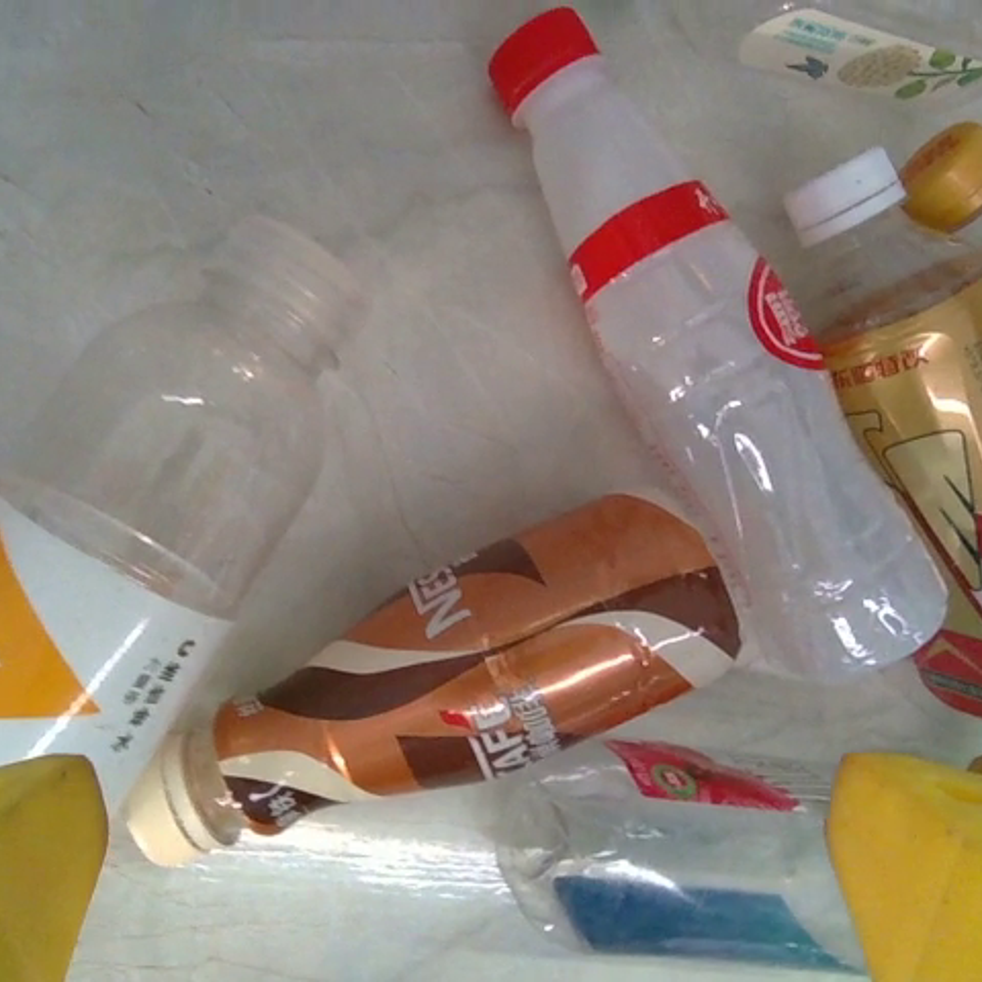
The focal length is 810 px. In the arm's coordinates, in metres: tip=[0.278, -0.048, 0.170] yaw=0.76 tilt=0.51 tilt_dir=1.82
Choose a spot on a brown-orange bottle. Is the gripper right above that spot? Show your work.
Brown-orange bottle: pixel (586, 618)
Spot straight below the gripper: (325, 607)
Offset right in the picture ≈ 0.057 m
Offset up in the picture ≈ 0.003 m
Picture right, in the arm's axes = (cos(yaw), sin(yaw)) = (cos(0.76), sin(0.76)) = (0.725, 0.689)
Picture up, in the arm's axes = (-sin(yaw), cos(yaw)) = (-0.689, 0.725)
Move = offset right × picture right + offset up × picture up = 0.057 × (0.725, 0.689) + 0.003 × (-0.689, 0.725) = (0.039, 0.041) m
Target = tip + move = (0.278, -0.048) + (0.039, 0.041) = (0.317, -0.007) m
Distance to move = √(0.039² + 0.041²) = 0.057 m
Lined up (within 0.02 m)? 0.057 ≥ 0.02, so no
